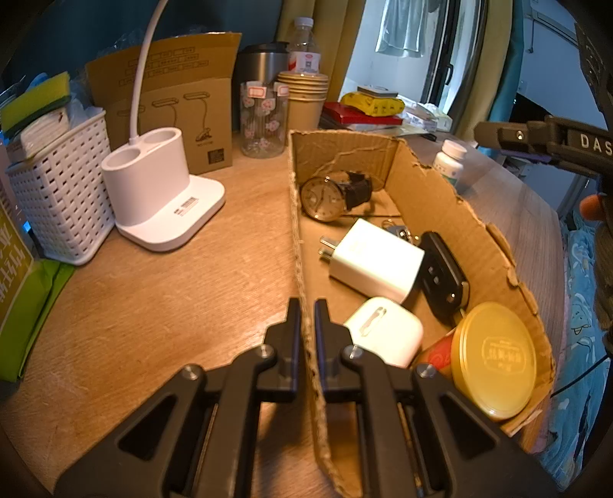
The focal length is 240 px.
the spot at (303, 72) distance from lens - 286 mm
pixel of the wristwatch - (326, 197)
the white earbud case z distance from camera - 120 mm
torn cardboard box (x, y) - (441, 192)
